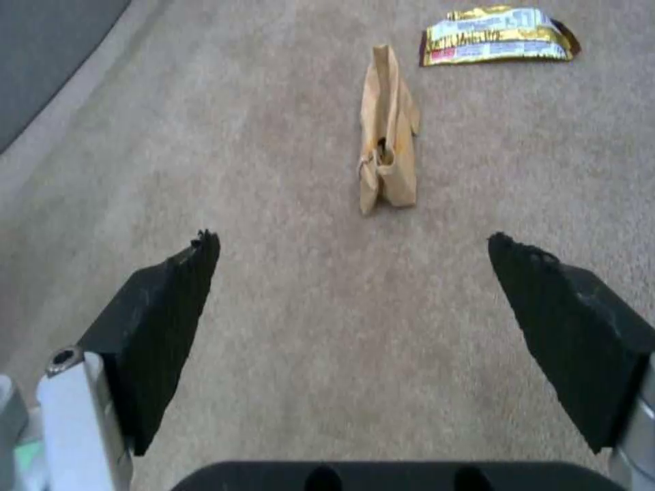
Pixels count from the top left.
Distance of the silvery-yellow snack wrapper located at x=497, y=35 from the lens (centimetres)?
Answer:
46.6 centimetres
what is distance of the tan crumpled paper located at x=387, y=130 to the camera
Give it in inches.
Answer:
15.3 inches
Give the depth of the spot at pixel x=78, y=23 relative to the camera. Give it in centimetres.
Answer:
68.2 centimetres
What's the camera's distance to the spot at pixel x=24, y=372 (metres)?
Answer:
0.403 metres
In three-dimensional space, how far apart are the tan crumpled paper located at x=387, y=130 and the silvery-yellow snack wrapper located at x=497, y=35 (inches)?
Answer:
8.8 inches
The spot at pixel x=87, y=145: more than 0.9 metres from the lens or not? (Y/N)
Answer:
N
